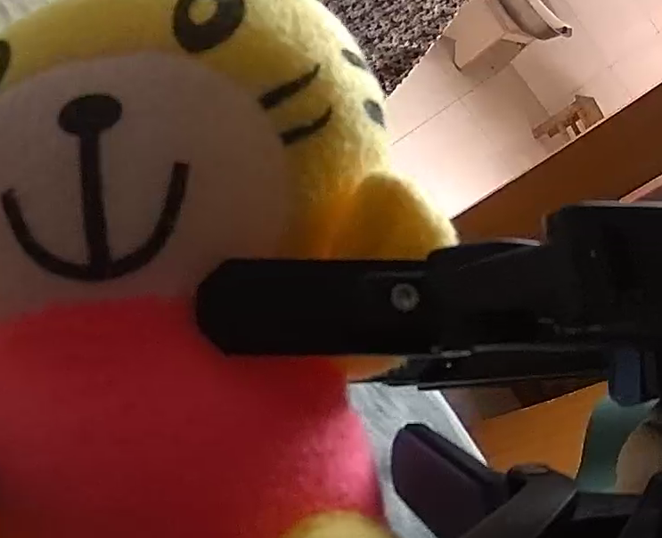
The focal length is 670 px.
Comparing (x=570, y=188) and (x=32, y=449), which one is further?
(x=570, y=188)

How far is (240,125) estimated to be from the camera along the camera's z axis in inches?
4.42

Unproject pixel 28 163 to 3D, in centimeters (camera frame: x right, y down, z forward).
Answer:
(-5.4, -1.9, 10.9)

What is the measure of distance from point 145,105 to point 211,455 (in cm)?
6.2

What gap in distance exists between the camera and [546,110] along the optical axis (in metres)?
2.376

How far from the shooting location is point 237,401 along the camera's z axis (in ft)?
0.376

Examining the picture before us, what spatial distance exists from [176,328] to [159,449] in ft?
0.073

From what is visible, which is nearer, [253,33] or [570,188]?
[253,33]

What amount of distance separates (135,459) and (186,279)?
0.034m

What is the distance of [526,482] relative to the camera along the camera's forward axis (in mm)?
100

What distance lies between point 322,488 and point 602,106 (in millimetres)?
2424

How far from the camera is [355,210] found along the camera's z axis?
12.1 cm

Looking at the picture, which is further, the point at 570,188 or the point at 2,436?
the point at 570,188

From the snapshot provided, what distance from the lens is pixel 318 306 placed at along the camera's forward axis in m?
0.114

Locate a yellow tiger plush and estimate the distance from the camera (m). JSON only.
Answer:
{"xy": [126, 211], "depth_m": 0.113}

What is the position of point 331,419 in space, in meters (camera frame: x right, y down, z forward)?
(0.000, 0.028, 0.123)

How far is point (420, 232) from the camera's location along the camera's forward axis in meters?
0.121

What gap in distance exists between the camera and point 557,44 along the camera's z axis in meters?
2.234
